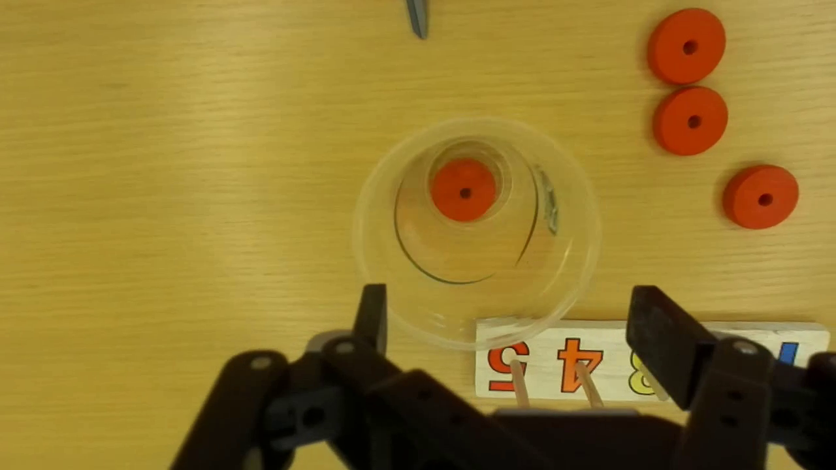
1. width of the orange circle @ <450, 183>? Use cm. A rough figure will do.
about 3 cm
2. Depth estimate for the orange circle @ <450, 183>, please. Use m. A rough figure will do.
about 0.25 m
